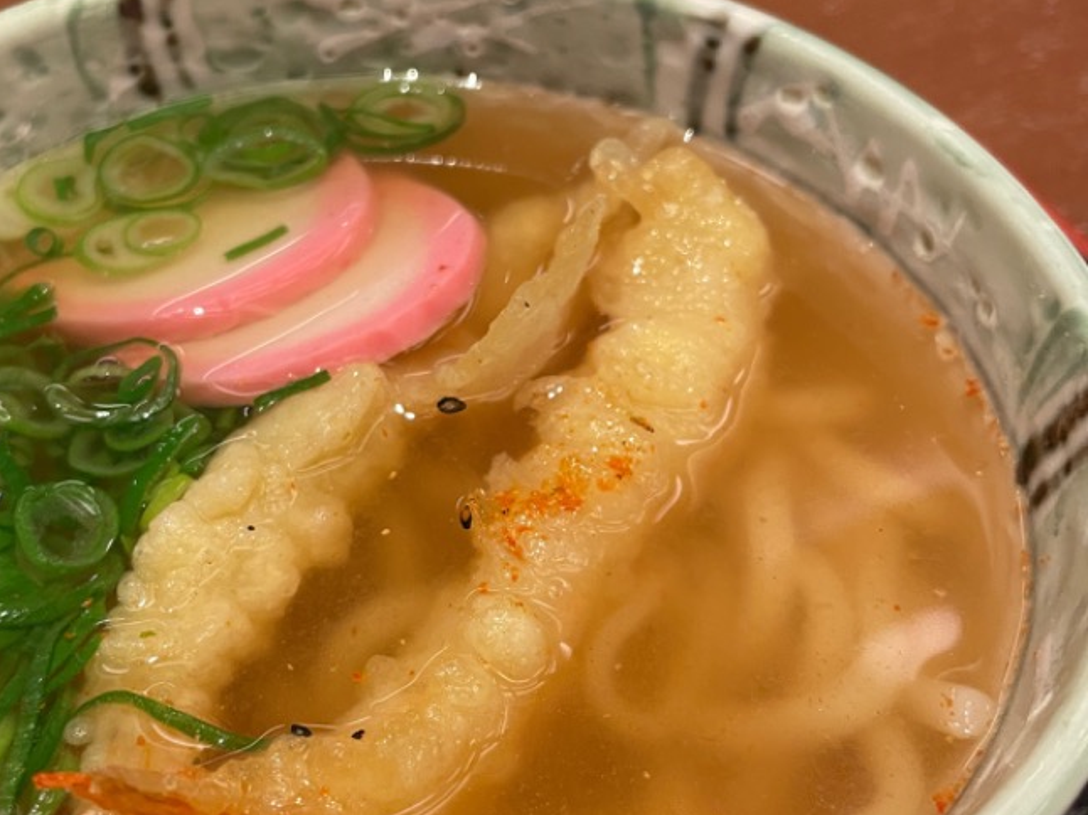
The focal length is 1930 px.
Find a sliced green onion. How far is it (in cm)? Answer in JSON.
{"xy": [176, 721], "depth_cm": 22.1}
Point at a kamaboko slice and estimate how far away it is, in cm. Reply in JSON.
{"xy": [219, 261], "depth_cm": 27.0}
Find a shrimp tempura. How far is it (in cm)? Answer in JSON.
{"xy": [475, 622], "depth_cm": 23.2}
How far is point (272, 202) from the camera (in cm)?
28.0
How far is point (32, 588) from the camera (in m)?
0.233
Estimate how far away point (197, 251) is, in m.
0.272
